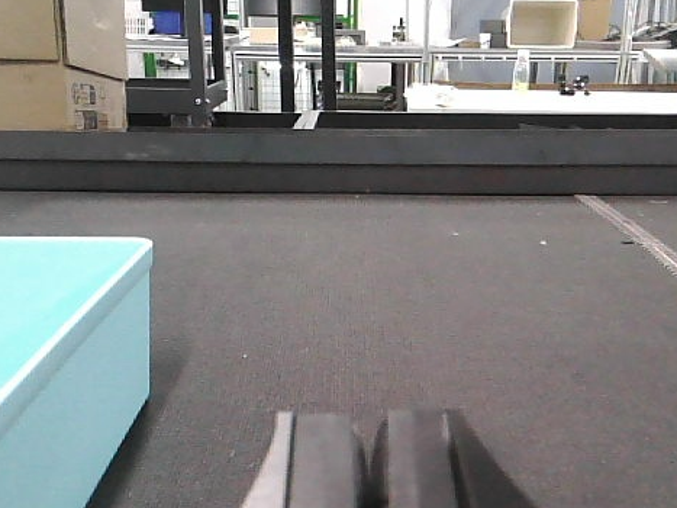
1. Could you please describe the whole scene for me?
A gripper reaches in from the bottom edge over a dark, mostly empty surface, with a light turquoise box-like object at the left. Behind a dark horizontal bar, there are boxes, metal shelving and a white tabletop with a few items on it, in what looks like a workshop or lab.
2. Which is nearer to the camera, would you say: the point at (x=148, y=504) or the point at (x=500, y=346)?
The point at (x=148, y=504)
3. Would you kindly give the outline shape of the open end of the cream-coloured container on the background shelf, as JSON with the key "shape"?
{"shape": "rectangle"}
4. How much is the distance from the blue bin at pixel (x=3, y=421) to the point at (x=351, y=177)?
Approximately 69.4 cm
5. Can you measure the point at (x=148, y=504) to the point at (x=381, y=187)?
Approximately 62.1 cm
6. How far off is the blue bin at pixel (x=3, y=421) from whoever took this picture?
Approximately 25.7 cm
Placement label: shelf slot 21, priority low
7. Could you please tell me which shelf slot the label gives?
The label gives shelf slot 21.
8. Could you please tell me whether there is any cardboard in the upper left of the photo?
Yes, there is.
